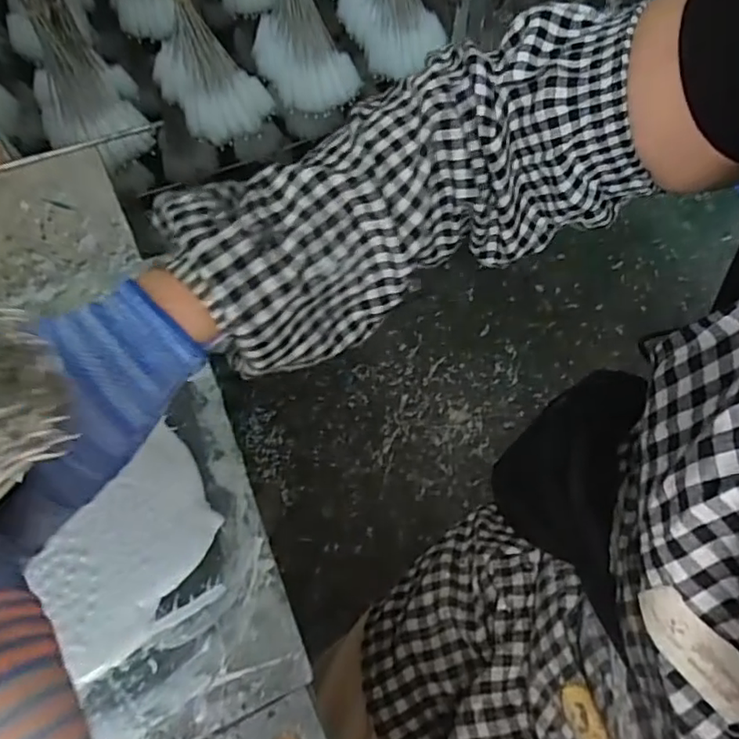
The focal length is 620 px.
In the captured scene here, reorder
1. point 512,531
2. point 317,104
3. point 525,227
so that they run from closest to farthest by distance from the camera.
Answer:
point 525,227, point 512,531, point 317,104

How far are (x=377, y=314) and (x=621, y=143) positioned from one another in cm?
15.2

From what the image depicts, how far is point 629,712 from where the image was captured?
0.369 metres

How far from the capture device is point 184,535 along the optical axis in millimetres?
409

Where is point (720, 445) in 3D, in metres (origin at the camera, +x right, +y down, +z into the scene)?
(0.133, 0.028, 0.230)

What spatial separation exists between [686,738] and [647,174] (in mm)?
266

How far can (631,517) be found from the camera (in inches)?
15.53

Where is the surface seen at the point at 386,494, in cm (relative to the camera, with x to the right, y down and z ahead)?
(3.2, 22.6, 113.9)

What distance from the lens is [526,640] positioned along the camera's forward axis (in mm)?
437

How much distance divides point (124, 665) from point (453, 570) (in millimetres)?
244

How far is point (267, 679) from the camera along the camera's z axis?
371 millimetres

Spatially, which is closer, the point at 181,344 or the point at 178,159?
the point at 181,344

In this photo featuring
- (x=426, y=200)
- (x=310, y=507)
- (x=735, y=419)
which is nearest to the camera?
(x=735, y=419)

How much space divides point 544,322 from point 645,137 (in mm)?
1061

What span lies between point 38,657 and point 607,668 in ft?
1.088

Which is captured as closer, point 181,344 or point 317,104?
point 181,344

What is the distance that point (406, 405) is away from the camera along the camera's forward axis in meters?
1.216

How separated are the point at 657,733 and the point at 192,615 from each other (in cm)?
28.0

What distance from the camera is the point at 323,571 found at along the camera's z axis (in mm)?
1068

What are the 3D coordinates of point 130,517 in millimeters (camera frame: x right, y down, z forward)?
(-155, 95, 413)

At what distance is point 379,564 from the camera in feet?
3.550

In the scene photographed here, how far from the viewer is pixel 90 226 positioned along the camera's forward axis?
536mm

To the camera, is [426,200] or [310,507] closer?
[426,200]
